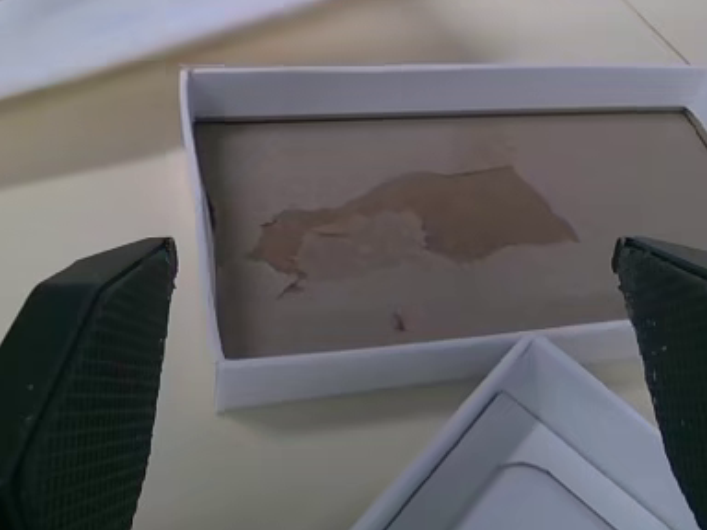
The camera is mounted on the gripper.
**Question:** Say which is more distant from the camera: the surface at (372,172) or the surface at (221,289).
(A) the surface at (372,172) (B) the surface at (221,289)
**Answer:** (A) the surface at (372,172)

**Question:** Say which is more distant from the camera: the surface at (260,241) or the surface at (661,72).
(A) the surface at (260,241) (B) the surface at (661,72)
**Answer:** (B) the surface at (661,72)

**Question:** Say which is more distant from the camera: the surface at (175,35) or the surface at (380,310).
(A) the surface at (175,35) (B) the surface at (380,310)
**Answer:** (A) the surface at (175,35)

**Question:** Work out how far the surface at (505,291) is from the camera's viewpoint.
(A) 100 millimetres (B) 50 millimetres (C) 25 millimetres (D) 200 millimetres
**Answer:** (D) 200 millimetres

**Question:** Please compute the straight-line distance between the surface at (372,172) and the surface at (661,72).
(A) 60 millimetres (B) 112 millimetres
**Answer:** (B) 112 millimetres

